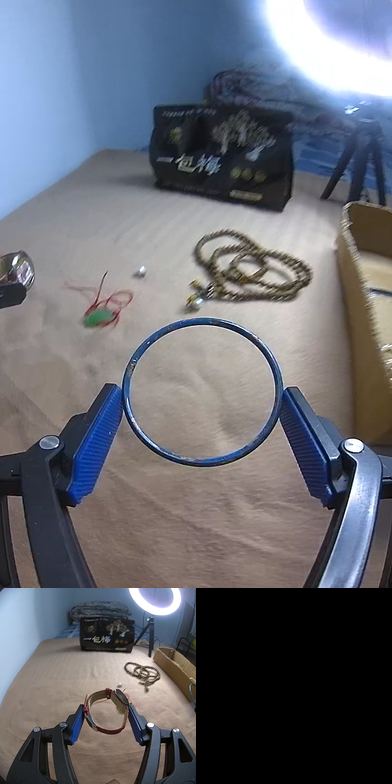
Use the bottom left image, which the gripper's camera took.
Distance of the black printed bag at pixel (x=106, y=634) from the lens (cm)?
I'd estimate 34.9 cm.

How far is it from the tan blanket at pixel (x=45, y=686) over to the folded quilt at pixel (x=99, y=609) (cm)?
106.6 cm or so.

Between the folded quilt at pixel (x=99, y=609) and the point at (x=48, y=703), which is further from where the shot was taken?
That's the folded quilt at pixel (x=99, y=609).

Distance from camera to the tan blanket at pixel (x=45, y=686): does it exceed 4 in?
Yes

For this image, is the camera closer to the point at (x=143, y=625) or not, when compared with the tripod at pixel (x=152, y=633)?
No

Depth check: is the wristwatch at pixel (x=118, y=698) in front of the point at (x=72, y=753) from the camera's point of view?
Yes

